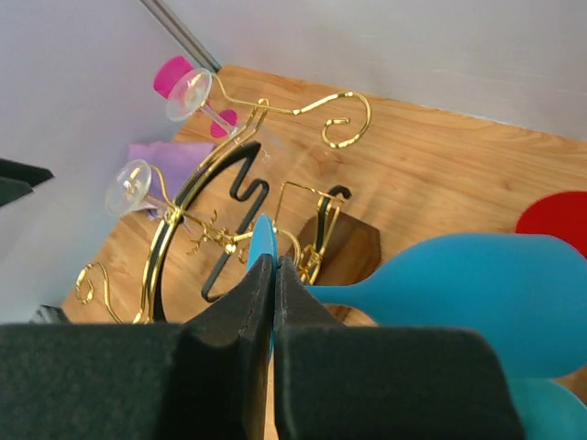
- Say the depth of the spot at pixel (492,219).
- about 46.3 cm
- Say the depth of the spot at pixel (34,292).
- about 83.4 cm
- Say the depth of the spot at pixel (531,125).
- about 47.5 cm
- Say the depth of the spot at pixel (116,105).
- about 79.8 cm
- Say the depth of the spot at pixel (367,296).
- about 17.2 cm
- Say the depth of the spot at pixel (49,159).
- about 74.5 cm
